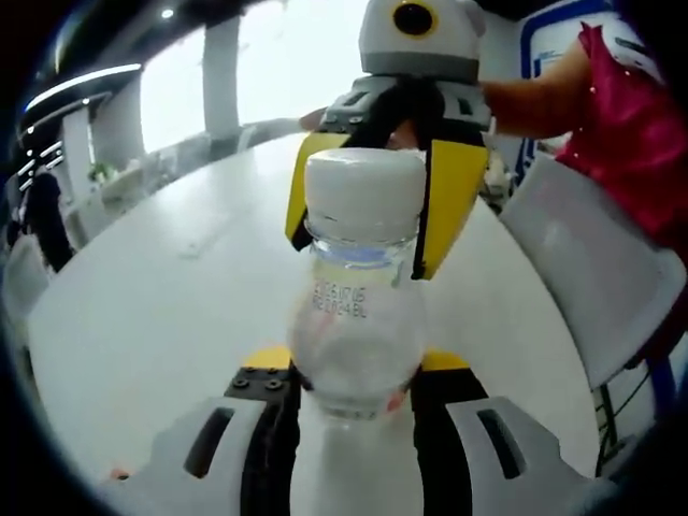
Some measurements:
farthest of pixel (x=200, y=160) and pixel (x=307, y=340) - Pixel (x=200, y=160).
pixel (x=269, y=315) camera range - 23 centimeters.
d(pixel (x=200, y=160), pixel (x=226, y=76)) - 129 centimeters.
